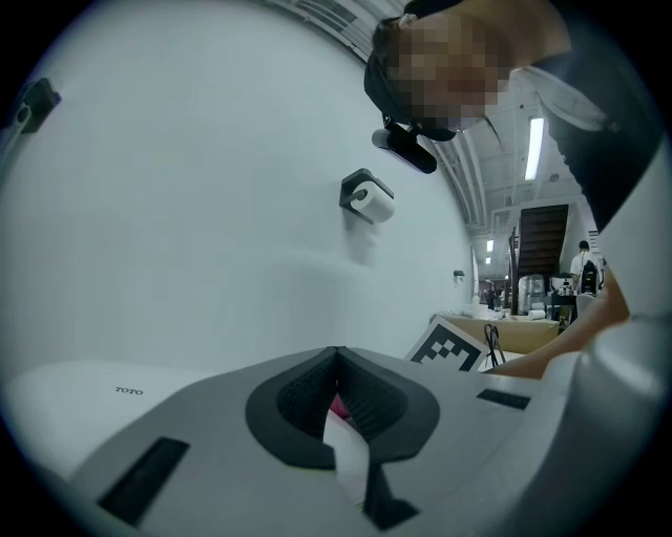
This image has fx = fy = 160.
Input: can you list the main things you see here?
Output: there's a person in a cap leaning in, a white wall with a paper roll on a dark holder, a white toto fixture, a black and white marker, a dark gripper, and a cluttered room with another person in the back.
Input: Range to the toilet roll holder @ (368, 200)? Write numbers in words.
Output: Forty centimetres.
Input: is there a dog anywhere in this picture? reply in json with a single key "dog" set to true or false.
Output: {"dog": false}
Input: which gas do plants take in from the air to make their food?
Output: carbon dioxide
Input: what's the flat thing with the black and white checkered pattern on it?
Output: it's a printed marker board, like the kind used for camera tracking.
